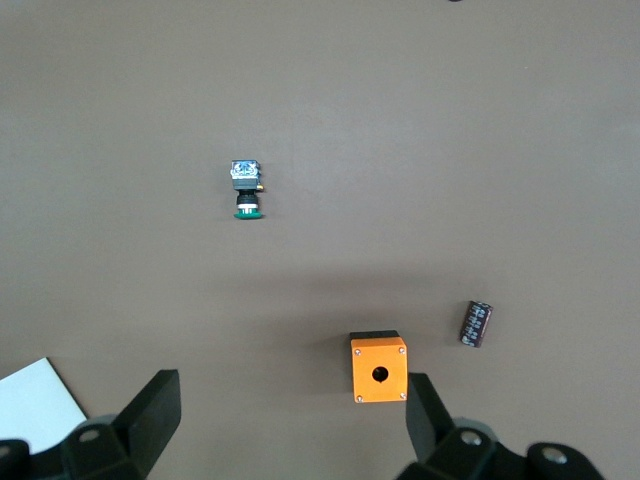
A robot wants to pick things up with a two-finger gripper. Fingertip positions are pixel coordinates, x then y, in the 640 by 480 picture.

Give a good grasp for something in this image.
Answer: [[465, 346], [483, 297]]

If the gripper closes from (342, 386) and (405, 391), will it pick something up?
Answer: Yes

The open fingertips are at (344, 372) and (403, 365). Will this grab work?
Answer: Yes

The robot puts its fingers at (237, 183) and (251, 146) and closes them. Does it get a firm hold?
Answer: No

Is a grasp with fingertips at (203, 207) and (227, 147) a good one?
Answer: No

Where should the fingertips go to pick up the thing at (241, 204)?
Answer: [[229, 191], [271, 188]]

